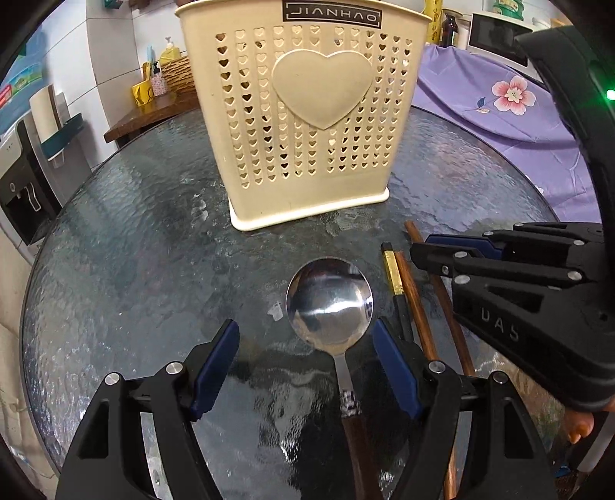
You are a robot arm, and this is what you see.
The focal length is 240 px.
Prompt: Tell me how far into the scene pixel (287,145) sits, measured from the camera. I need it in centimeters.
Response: 12.8cm.

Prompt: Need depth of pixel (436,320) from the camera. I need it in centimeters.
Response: 12.7cm.

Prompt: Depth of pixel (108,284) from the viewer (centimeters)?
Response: 14.3cm.

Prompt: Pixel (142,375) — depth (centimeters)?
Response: 10.5cm.

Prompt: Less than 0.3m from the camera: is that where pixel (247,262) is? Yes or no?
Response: Yes.

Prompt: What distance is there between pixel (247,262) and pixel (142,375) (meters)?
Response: 0.105m.

